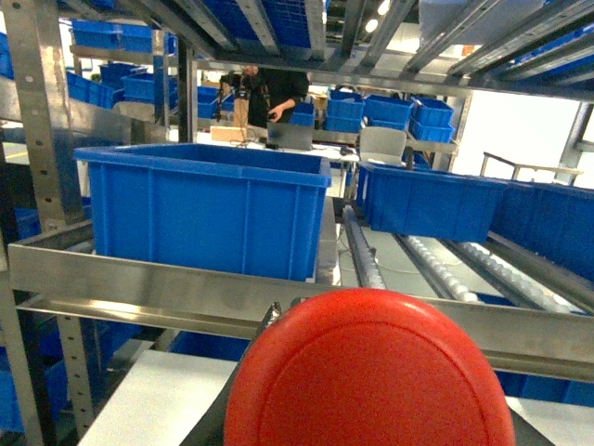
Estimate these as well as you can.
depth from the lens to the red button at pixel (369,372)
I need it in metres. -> around 0.064 m
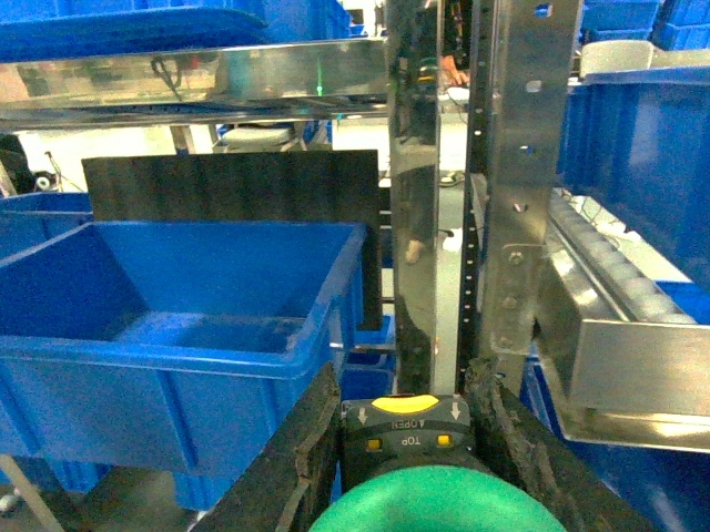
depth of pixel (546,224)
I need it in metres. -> around 0.419 m
